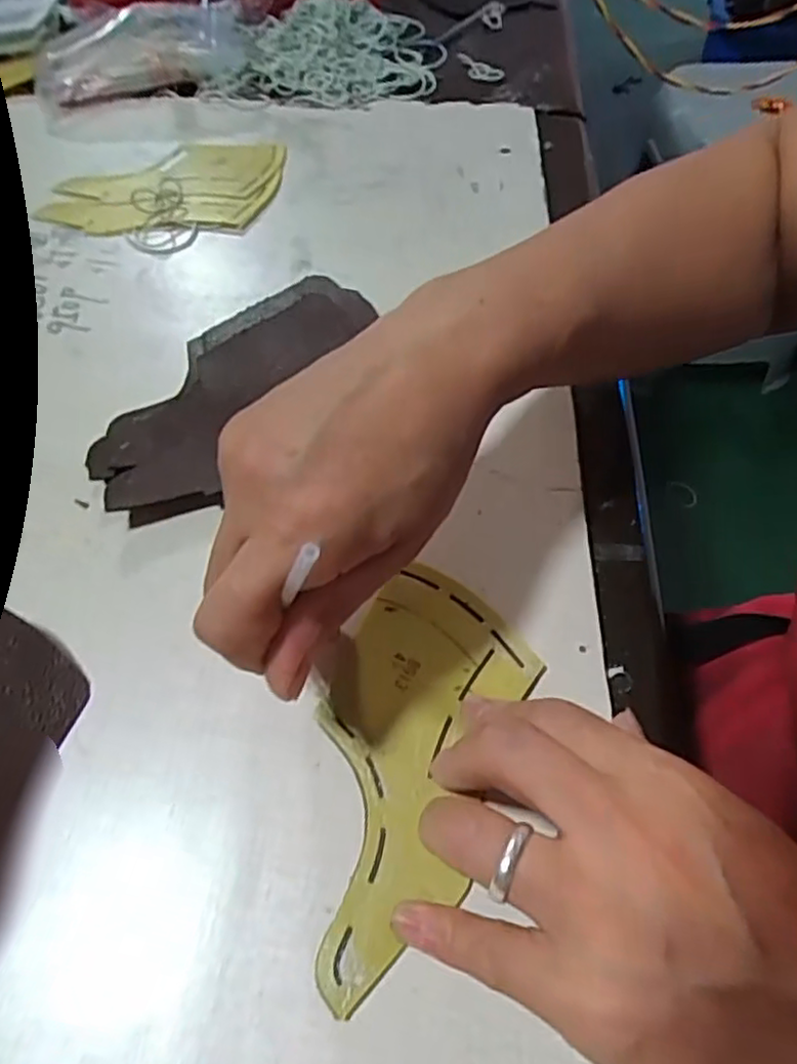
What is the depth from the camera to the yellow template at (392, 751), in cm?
24.4
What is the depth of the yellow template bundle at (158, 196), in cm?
45.1
